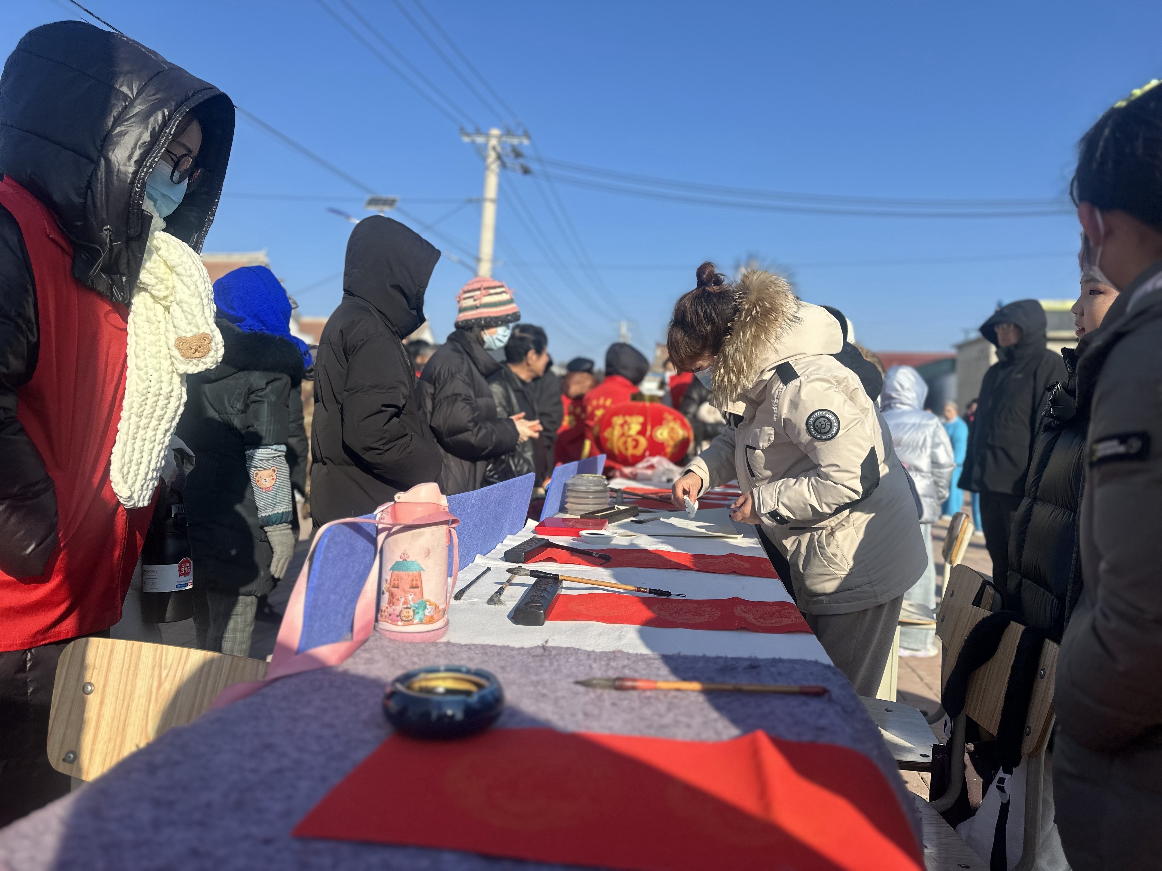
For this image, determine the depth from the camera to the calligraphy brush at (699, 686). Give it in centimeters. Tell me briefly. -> Looks like 100 centimetres.
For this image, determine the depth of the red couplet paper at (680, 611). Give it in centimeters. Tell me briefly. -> Looks like 133 centimetres.
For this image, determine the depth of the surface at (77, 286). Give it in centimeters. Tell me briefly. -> Looks like 124 centimetres.
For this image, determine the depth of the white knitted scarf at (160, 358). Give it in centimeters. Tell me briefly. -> Looks like 137 centimetres.
